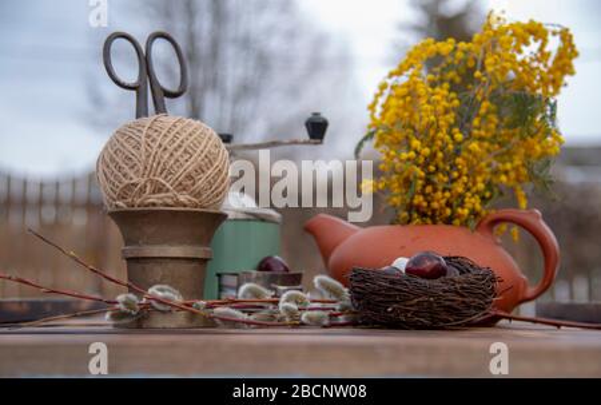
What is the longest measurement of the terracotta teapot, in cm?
22.2
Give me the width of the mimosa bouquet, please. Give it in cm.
17.2
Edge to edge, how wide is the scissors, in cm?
7.2
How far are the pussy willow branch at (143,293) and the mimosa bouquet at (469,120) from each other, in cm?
40.2
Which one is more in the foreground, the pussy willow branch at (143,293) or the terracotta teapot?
pussy willow branch
